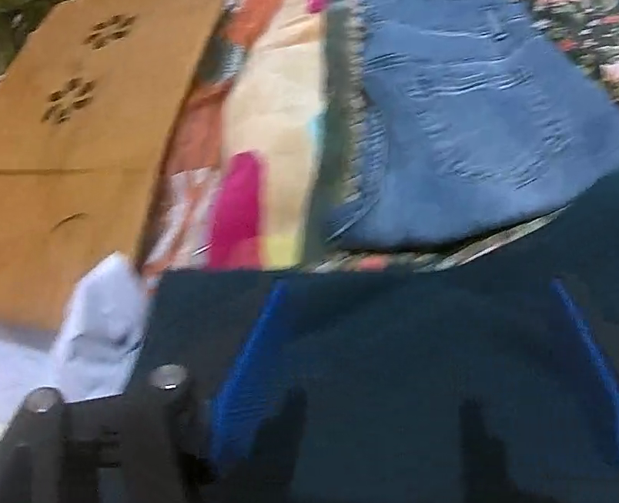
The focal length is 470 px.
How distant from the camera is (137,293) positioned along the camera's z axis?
0.373m

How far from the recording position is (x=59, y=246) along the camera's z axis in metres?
0.398

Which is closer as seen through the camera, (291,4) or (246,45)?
(291,4)

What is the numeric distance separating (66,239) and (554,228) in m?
0.397

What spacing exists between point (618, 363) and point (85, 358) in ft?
1.134

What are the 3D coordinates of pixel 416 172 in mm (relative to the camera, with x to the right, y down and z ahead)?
(79, -59, 342)

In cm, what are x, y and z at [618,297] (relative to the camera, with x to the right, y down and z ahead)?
(15.4, 3.0, 20.5)

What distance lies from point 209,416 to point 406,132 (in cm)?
32.7

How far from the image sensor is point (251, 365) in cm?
8.9

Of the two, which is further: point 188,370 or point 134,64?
point 134,64

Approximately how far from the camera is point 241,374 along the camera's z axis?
8.5 cm

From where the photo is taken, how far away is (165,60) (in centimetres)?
50.5

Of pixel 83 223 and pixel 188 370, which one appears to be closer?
pixel 188 370

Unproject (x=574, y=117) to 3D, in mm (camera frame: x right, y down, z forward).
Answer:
(208, -103, 321)

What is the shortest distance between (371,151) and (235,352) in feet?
0.987

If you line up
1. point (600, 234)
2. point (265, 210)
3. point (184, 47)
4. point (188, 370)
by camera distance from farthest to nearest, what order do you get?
point (184, 47)
point (265, 210)
point (600, 234)
point (188, 370)

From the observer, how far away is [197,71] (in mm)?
506

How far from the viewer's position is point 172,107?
0.465 meters

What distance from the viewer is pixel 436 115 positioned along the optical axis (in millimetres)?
369

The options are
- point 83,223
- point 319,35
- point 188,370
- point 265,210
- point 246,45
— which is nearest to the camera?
point 188,370

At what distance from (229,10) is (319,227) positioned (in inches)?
19.39

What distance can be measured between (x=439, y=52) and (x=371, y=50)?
0.066 m

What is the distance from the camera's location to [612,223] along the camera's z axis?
0.223 metres
